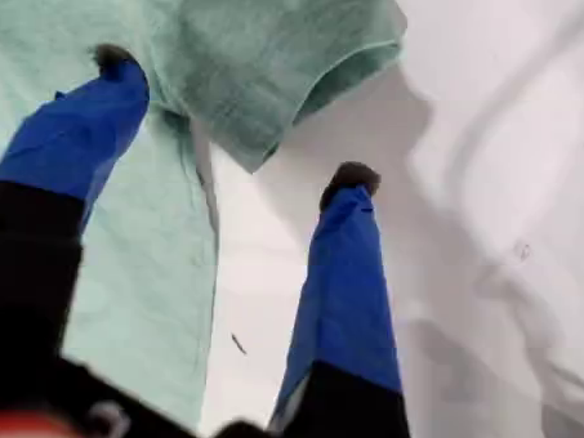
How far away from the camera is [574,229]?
198 millimetres

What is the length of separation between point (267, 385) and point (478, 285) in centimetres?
11.0

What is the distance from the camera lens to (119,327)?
30.6 centimetres

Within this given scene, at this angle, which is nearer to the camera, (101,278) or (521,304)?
(521,304)

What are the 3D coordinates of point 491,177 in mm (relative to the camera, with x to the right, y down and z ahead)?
(65, -14, 202)

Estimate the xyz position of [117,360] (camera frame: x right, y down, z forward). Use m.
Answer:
(-0.085, 0.069, 0.315)

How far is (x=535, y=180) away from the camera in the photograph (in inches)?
7.76

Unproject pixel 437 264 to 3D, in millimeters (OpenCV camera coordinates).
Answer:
(52, 16, 223)

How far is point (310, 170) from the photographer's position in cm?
23.0

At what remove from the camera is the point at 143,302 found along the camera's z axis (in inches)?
11.45

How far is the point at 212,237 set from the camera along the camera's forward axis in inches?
10.23

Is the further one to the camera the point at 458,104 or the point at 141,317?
the point at 141,317

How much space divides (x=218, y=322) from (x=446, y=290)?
10.4 cm

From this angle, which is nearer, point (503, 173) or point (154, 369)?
point (503, 173)

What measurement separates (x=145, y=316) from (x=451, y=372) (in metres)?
0.141

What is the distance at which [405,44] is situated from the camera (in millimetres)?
198

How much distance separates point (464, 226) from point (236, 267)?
97 millimetres

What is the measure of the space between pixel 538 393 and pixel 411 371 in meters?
0.047

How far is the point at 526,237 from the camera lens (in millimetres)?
205

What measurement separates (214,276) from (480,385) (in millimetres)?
115

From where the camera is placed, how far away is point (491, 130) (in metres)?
0.197
